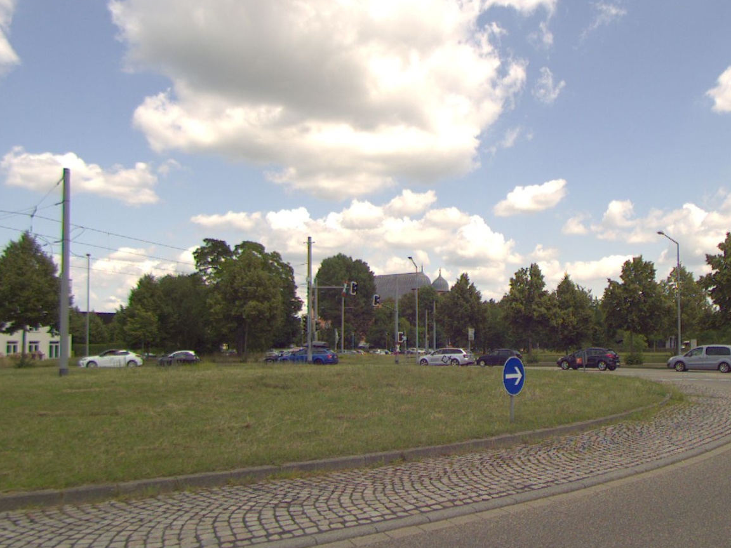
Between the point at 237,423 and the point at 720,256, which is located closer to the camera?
the point at 237,423

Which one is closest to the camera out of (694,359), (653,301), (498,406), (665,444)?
(665,444)

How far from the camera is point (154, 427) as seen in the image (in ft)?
27.9

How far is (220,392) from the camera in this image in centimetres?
1340

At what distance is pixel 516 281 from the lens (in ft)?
190

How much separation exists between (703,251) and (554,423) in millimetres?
42672

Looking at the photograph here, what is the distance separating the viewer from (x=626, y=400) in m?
11.5

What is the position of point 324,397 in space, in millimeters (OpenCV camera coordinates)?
(-764, 2298, 12087)

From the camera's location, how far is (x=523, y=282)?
60726 millimetres

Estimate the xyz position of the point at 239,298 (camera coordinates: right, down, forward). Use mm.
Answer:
(-12714, 2525, 66272)

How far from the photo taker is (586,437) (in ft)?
26.8

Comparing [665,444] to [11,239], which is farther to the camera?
[11,239]

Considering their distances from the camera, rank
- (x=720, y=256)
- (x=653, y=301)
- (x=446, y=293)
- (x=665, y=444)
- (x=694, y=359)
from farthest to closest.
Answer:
1. (x=446, y=293)
2. (x=653, y=301)
3. (x=720, y=256)
4. (x=694, y=359)
5. (x=665, y=444)

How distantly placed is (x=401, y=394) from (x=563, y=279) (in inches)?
2220

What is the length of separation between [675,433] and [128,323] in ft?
208

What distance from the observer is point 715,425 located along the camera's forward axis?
928 centimetres

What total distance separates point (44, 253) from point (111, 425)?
197 feet

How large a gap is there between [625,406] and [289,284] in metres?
65.7

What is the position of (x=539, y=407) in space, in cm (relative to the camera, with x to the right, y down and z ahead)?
(297, 219, 1027)

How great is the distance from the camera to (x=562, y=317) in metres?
57.9

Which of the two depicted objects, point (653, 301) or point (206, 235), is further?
point (206, 235)

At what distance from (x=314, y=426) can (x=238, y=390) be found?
215 inches

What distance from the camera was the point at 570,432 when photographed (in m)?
8.54
